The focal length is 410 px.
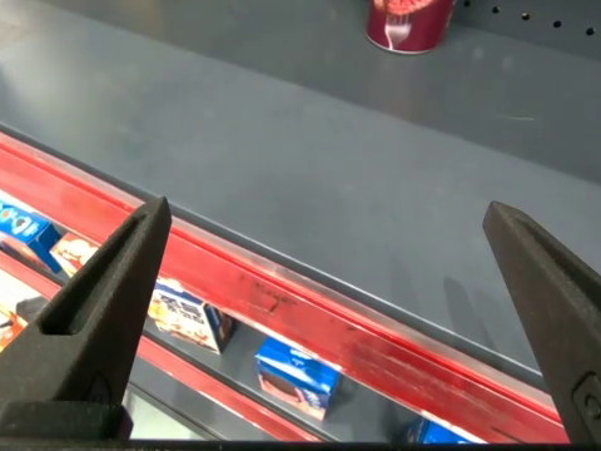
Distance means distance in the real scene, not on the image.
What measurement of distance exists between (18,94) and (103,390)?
1.116 ft

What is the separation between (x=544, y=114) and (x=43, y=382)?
380 mm

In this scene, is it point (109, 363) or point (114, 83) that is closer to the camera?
point (109, 363)

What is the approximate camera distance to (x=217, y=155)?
29.3 cm

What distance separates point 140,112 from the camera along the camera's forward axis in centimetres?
31.9

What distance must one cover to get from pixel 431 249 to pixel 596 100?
23.4 cm

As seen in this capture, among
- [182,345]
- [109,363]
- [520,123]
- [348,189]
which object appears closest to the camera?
[109,363]

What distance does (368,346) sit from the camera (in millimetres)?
230

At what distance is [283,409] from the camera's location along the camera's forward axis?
495 mm

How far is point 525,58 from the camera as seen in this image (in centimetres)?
38.2

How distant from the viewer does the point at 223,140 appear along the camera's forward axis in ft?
0.990

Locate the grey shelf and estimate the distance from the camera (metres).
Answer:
(405, 163), 0.296 metres

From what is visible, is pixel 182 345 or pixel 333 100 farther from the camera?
pixel 182 345

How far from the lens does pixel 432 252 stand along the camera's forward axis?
25.2 centimetres

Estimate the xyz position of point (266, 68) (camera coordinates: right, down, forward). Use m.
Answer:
(-0.030, -0.137, 0.356)

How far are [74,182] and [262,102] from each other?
0.501 ft

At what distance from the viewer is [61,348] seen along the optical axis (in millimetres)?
72

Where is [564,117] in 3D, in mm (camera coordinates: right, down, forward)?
(217, -89, 335)
